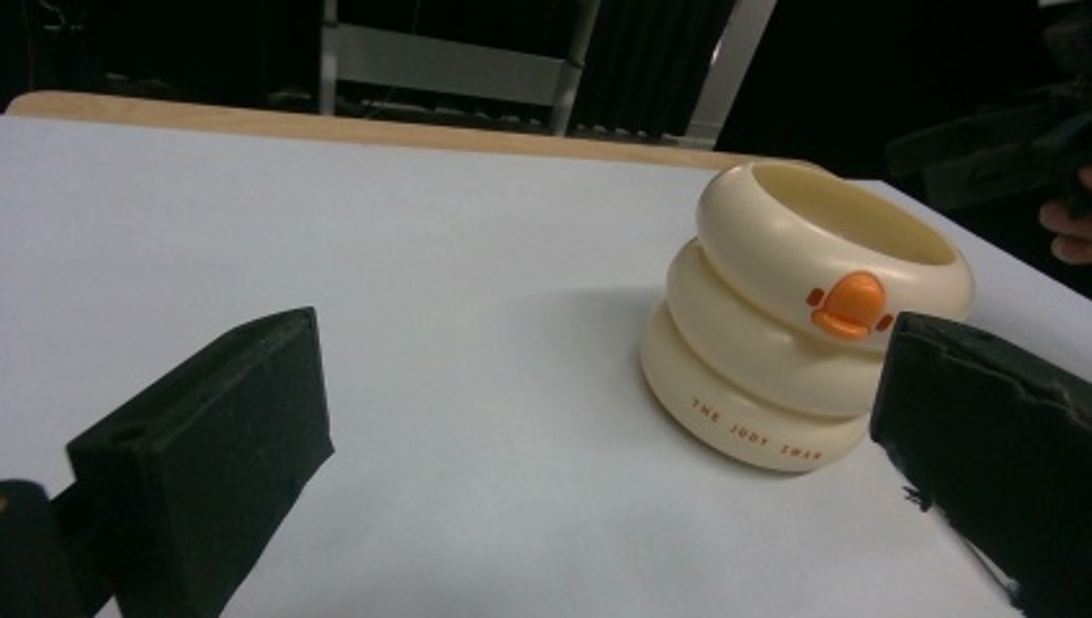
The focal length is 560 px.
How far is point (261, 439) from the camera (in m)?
0.07
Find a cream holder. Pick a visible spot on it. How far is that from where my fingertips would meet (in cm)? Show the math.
Where the fingertips would meet: pixel (593, 346), depth ≈ 11.4 cm
Cream holder: pixel (825, 253), depth ≈ 17.6 cm
Ahead = object depth − fingertip depth = 17.6 − 11.4 = 6.2 cm
Right of the fingertips ≈ 7.9 cm
Down from the fingertips ≈ -2.5 cm
Total distance = √(ahead² + right² + down²) = √(6.2² + 7.9² + (-2.5)²) = 10.3 cm
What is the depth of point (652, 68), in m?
2.55
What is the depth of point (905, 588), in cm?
20.0
